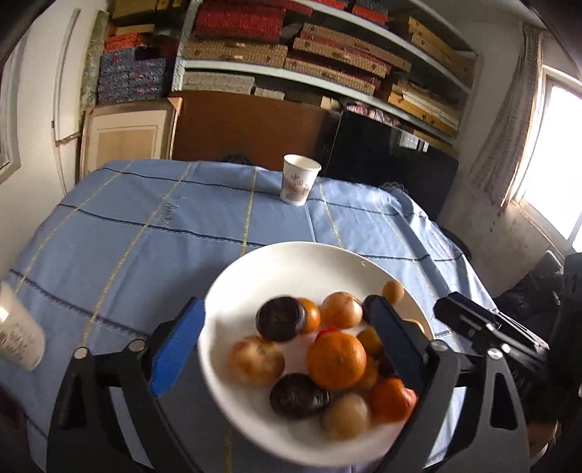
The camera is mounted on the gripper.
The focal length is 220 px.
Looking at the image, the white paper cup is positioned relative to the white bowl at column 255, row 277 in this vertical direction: up.
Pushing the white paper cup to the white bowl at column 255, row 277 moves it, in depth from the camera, closer
